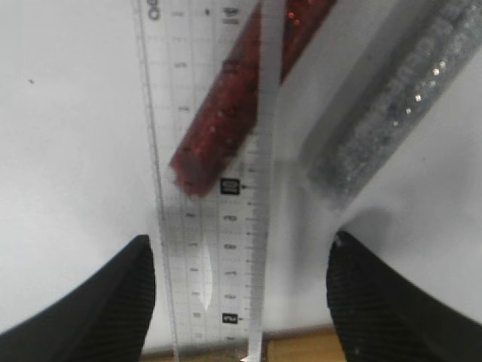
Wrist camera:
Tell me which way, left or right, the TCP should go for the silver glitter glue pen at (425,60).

right

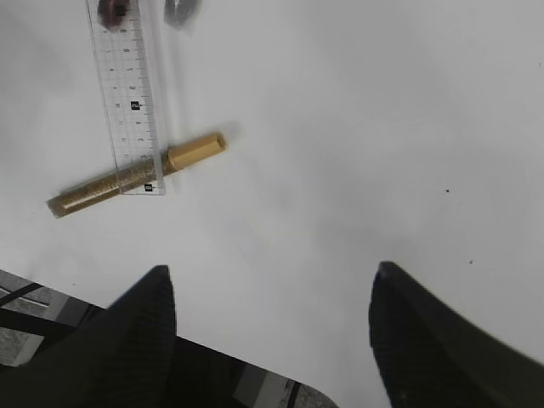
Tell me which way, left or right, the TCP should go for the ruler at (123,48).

left

